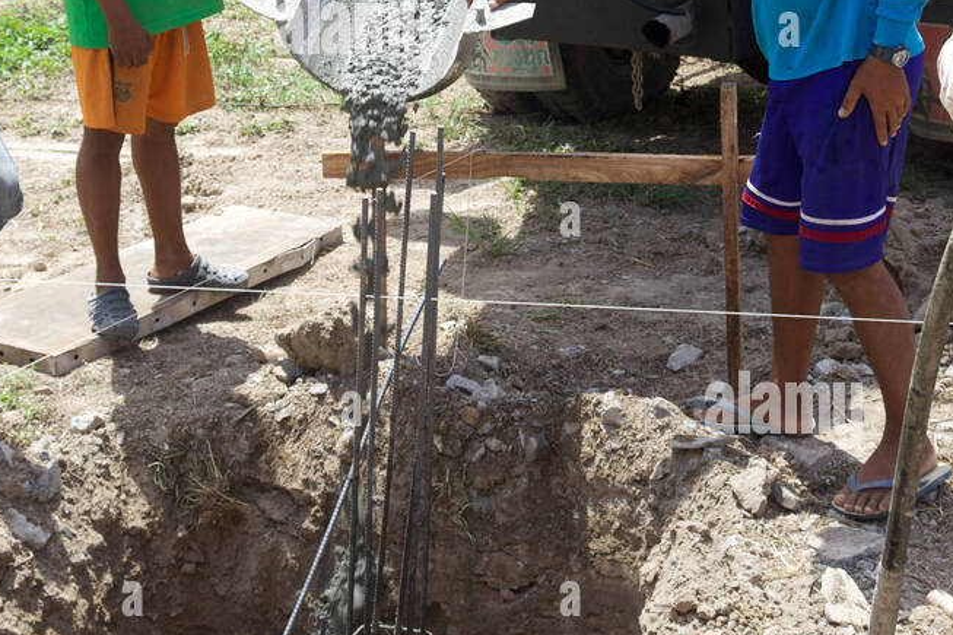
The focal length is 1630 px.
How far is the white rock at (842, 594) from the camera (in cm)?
333.8
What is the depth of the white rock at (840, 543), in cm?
350.2
